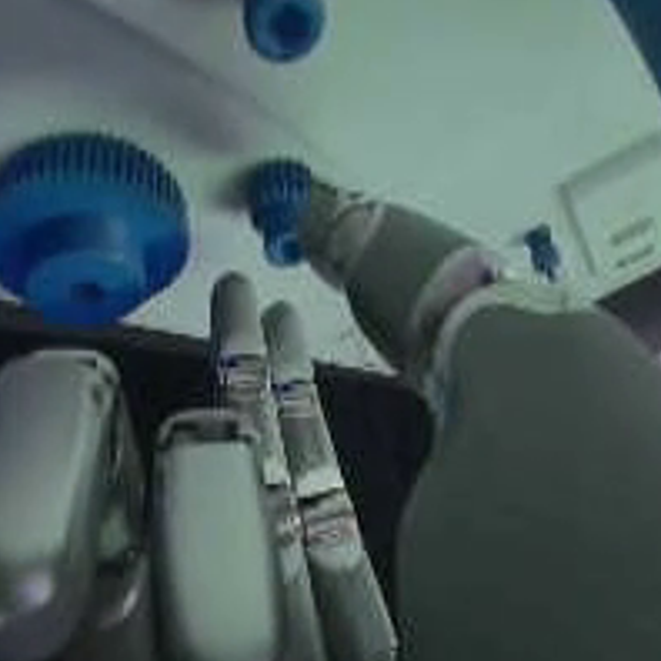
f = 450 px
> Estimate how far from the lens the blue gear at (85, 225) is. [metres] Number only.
0.107
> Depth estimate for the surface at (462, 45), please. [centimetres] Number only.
9.7
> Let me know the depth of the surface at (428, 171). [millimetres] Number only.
141
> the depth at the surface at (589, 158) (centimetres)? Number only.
15.8
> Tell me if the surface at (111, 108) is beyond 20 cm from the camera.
No
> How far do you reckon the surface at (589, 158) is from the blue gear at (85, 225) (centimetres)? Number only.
17.4
